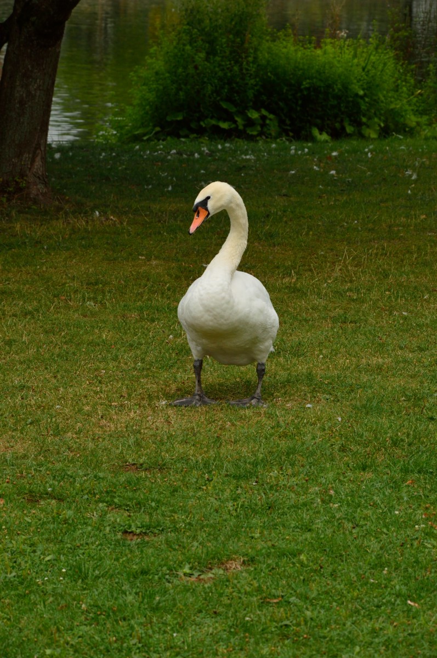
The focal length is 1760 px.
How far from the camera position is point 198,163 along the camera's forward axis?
33.3 meters

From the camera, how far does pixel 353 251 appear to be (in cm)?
2237

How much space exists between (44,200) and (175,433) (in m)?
14.3

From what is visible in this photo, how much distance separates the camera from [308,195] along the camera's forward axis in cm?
2839

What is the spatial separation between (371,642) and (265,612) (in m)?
0.56

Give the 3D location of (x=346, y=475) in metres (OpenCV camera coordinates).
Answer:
(0.77, 0.88, 10.57)

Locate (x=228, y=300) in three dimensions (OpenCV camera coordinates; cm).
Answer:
(7, -19, 1179)

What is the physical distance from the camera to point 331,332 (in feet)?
54.9

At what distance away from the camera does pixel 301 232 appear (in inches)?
947

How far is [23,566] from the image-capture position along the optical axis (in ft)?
28.2

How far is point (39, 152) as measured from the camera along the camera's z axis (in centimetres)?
2539

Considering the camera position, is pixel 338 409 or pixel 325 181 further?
pixel 325 181

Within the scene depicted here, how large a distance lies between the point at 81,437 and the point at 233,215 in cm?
239

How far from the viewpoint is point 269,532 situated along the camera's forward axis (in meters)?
9.25

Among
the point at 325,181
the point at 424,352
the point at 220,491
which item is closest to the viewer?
the point at 220,491

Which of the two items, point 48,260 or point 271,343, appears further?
point 48,260

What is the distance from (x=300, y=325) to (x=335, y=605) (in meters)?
9.30

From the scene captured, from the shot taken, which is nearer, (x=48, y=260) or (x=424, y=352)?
(x=424, y=352)

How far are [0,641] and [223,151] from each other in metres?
29.3

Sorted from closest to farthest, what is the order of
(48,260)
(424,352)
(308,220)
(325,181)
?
(424,352), (48,260), (308,220), (325,181)

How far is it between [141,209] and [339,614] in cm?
1862

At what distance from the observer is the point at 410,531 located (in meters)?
9.30

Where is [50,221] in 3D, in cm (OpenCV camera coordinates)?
(-231, -148, 2425)
